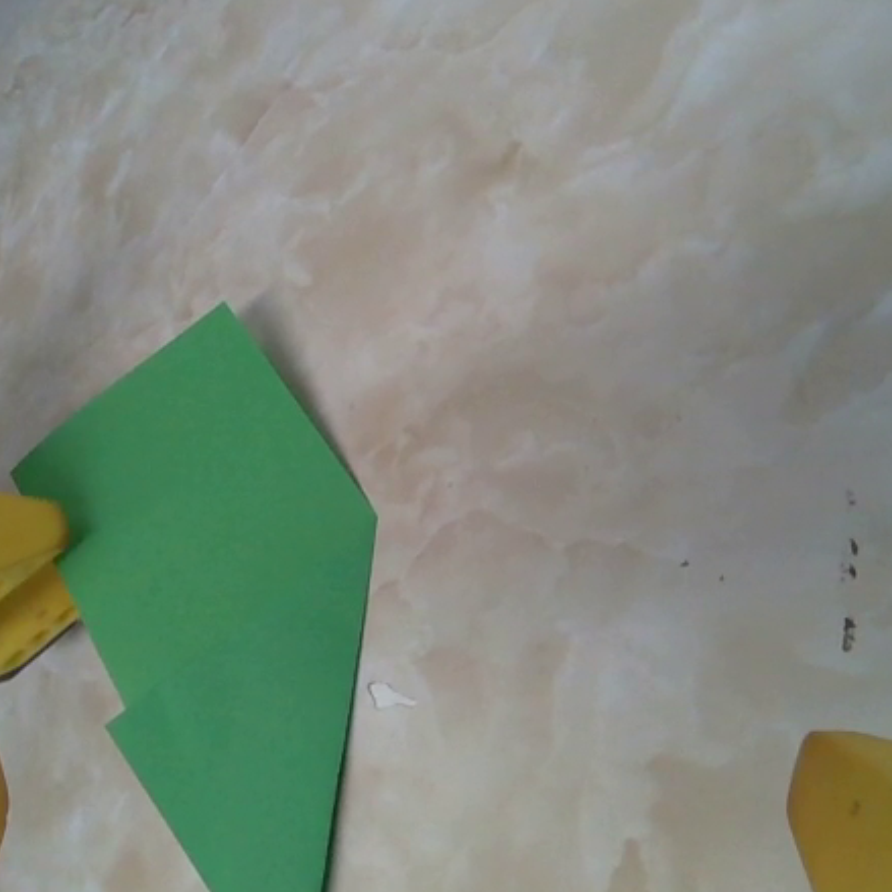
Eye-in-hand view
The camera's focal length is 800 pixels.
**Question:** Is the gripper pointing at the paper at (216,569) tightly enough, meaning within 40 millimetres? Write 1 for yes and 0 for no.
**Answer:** 0

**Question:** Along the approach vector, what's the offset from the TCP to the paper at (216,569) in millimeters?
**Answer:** ~136 millimetres

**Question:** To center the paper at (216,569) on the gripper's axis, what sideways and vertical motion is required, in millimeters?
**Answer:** 54 millimetres to the left, 59 millimetres down

